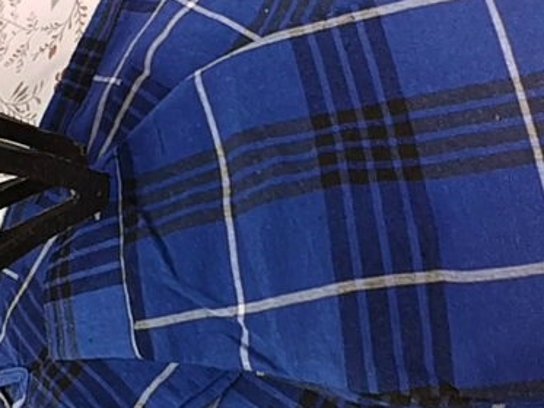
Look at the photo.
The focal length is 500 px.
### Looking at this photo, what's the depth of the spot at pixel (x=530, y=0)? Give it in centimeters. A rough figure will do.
17 centimeters

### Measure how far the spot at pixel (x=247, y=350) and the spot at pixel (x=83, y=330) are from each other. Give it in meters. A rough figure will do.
0.08 meters

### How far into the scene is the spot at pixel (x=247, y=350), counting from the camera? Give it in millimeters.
185 millimeters

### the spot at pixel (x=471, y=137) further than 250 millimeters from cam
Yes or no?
No

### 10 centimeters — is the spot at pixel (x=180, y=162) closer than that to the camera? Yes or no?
No

